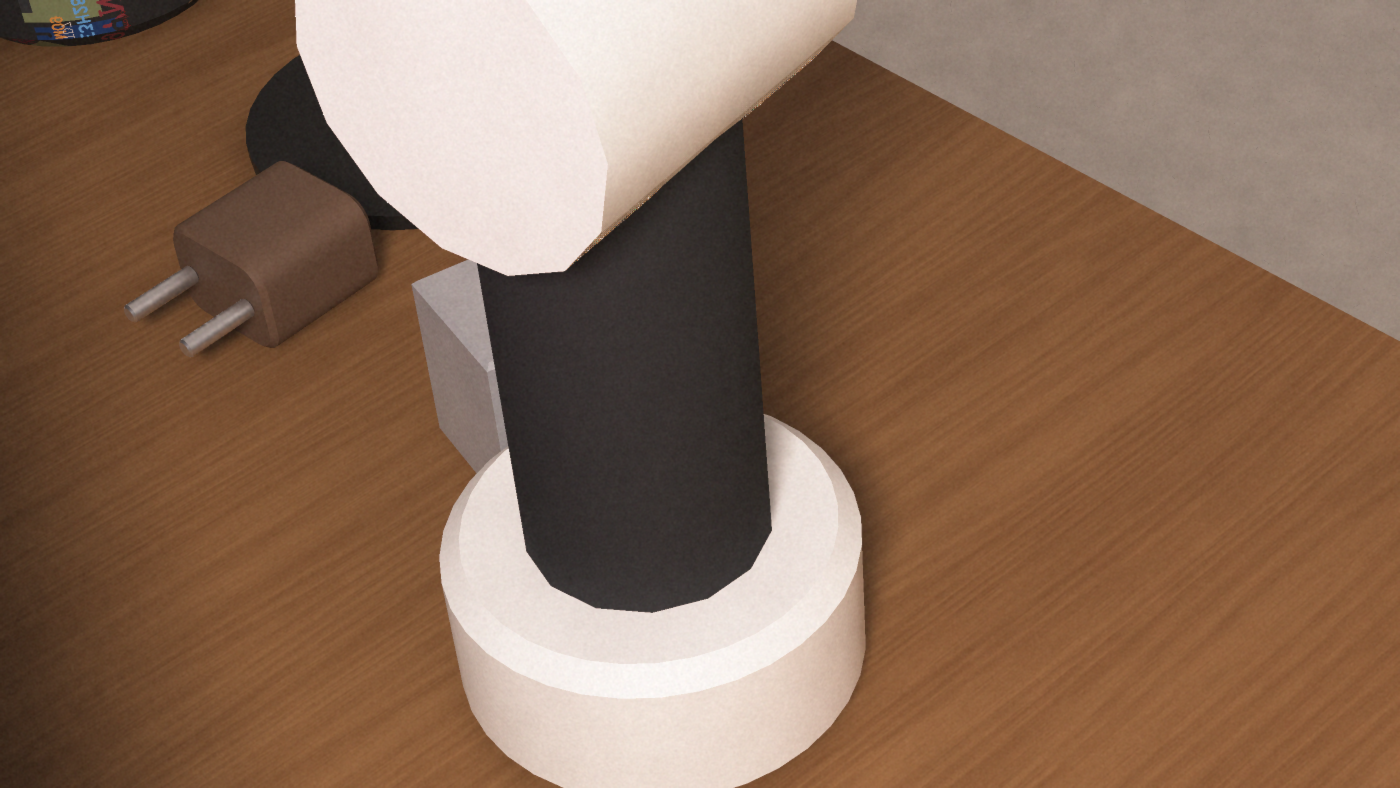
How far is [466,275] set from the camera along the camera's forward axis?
458mm

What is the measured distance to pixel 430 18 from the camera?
31.4cm

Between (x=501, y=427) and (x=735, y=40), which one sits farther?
(x=501, y=427)

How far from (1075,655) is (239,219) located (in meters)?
0.204

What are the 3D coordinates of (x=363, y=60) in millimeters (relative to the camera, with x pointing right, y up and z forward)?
(-47, 47, 329)

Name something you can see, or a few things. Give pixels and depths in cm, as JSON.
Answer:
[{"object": "plug", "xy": [267, 258], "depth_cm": 49.5}]

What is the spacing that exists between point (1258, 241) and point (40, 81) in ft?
4.987

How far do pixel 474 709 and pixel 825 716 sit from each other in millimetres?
63

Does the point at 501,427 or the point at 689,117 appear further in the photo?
the point at 501,427

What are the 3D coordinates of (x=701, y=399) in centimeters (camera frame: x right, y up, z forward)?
(0.0, -0.1, 36.8)

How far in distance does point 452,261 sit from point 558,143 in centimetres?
21.9

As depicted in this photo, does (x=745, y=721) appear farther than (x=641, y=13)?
Yes

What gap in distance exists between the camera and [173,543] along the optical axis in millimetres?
466

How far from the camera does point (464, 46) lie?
313 mm

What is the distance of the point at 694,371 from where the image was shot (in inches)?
14.32

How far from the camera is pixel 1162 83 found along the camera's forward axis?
7.077 feet

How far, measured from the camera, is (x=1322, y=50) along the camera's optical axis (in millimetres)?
2179

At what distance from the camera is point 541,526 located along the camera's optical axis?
1.284 feet
